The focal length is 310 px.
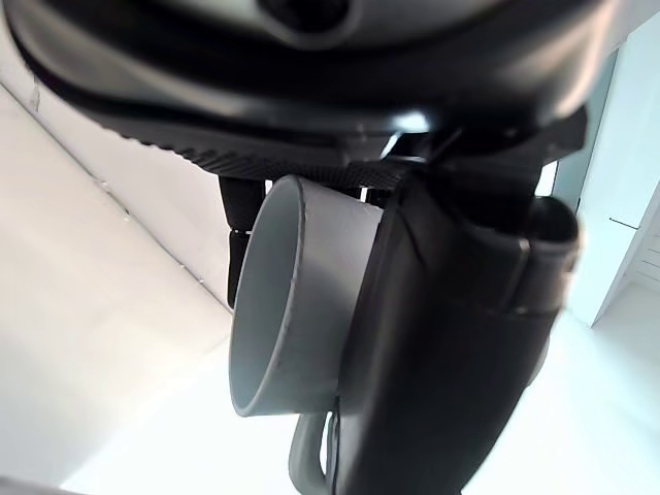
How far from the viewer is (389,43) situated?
41 millimetres

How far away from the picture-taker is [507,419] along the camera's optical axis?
60mm

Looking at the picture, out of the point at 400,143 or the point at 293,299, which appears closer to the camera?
the point at 400,143

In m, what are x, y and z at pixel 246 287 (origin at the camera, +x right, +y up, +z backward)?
(-0.045, -0.013, -0.145)

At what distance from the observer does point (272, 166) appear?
0.328 feet

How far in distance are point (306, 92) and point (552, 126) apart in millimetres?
42

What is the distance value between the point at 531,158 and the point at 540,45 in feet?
0.060

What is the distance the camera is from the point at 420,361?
57 mm

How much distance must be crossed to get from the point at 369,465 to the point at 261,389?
0.112 feet

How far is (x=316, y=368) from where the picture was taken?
8.4cm

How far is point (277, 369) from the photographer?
0.082 metres

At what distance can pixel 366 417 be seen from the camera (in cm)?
6.6

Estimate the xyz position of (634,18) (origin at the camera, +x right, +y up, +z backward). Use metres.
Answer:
(0.068, 0.056, -0.070)

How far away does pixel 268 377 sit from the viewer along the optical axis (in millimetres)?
83

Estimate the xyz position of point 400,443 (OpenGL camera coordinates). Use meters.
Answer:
(0.012, -0.038, -0.064)

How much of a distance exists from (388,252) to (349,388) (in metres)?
0.037

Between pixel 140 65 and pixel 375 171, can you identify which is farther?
pixel 375 171

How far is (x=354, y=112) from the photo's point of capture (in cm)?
4.7

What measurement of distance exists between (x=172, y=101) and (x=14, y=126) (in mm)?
554

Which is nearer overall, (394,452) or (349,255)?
(394,452)

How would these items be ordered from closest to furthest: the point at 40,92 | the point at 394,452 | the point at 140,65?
the point at 140,65
the point at 394,452
the point at 40,92

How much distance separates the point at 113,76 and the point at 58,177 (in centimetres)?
55.5

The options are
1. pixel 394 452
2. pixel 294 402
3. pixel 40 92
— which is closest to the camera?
pixel 394 452
